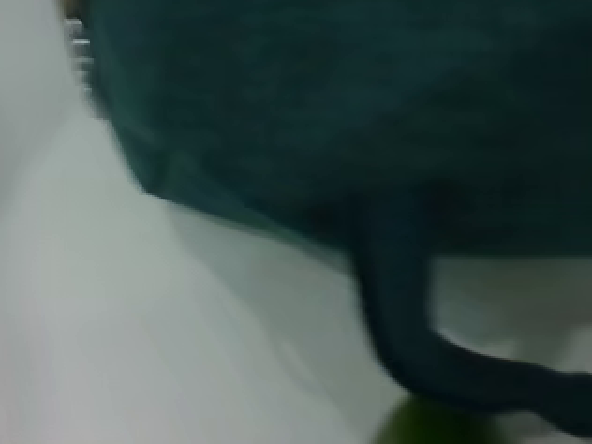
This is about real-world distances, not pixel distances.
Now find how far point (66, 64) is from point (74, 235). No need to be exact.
Roughly 7 centimeters.
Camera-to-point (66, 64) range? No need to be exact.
Its depth is about 39 centimeters.
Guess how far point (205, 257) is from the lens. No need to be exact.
34 centimeters, roughly.
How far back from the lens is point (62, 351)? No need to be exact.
It's about 34 centimeters away.
